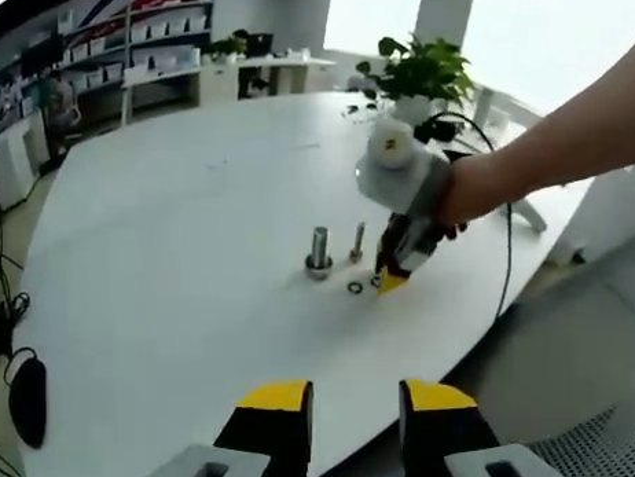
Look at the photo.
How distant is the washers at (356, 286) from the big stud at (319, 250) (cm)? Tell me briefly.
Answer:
Best guess: 6.8cm.
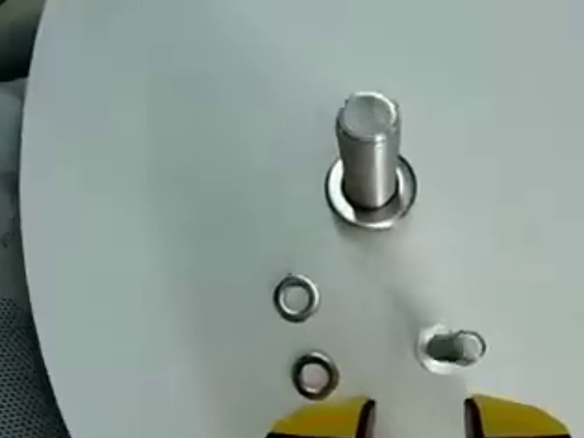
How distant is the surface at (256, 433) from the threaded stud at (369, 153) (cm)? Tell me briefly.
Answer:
Best guess: 12.0cm.
